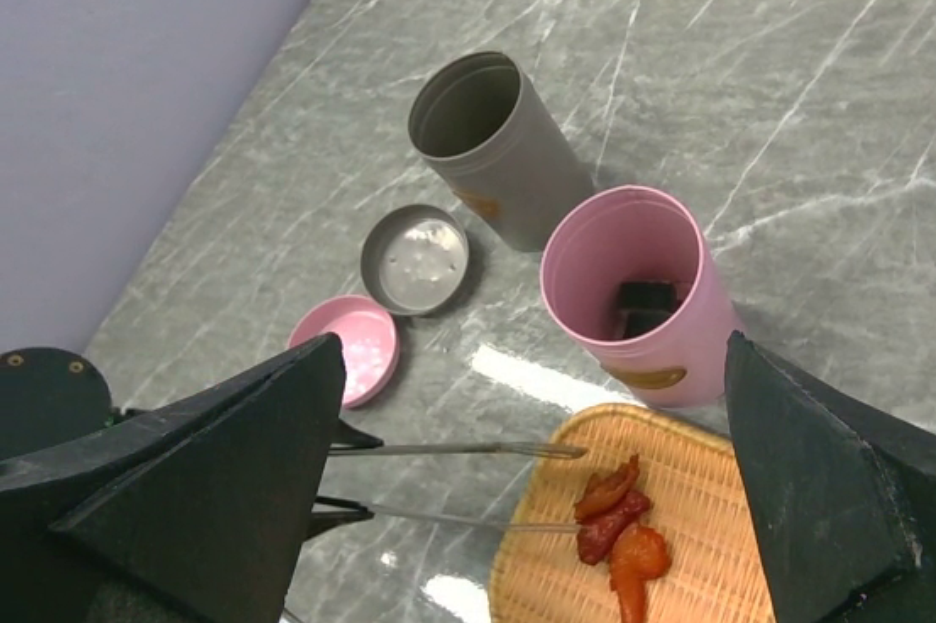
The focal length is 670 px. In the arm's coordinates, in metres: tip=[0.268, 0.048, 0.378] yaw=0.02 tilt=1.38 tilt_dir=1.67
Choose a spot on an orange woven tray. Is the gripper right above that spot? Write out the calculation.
Orange woven tray: pixel (554, 610)
Going straight down, the gripper lands at: (760, 534)
Gap right in the image ≈ -0.147 m
Gap up in the image ≈ -0.046 m
Image right, in the arm's axes = (cos(yaw), sin(yaw)) = (cos(0.02), sin(0.02)) = (1.000, 0.020)
Image up, in the arm's axes = (-sin(yaw), cos(yaw)) = (-0.020, 1.000)
Move = gap right × image right + gap up × image up = -0.147 × (1.000, 0.020) + (-0.046) × (-0.020, 1.000) = (-0.146, -0.049) m
Target = tip + move = (0.268, 0.048) + (-0.146, -0.049) = (0.122, -0.001) m
Distance to move = √((-0.146)² + (-0.049)²) = 0.154 m
Lined up (within 0.02 m)? 0.154 ≥ 0.02, so no
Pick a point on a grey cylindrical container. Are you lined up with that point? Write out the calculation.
Grey cylindrical container: pixel (486, 159)
Going straight down, the gripper lands at: (760, 534)
Gap right in the image ≈ -0.147 m
Gap up in the image ≈ 0.255 m
Image right, in the arm's axes = (cos(yaw), sin(yaw)) = (cos(0.02), sin(0.02)) = (1.000, 0.020)
Image up, in the arm's axes = (-sin(yaw), cos(yaw)) = (-0.020, 1.000)
Move = gap right × image right + gap up × image up = -0.147 × (1.000, 0.020) + 0.255 × (-0.020, 1.000) = (-0.152, 0.252) m
Target = tip + move = (0.268, 0.048) + (-0.152, 0.252) = (0.116, 0.300) m
Distance to move = √((-0.152)² + 0.252²) = 0.294 m
Lined up (within 0.02 m)? 0.294 ≥ 0.02, so no
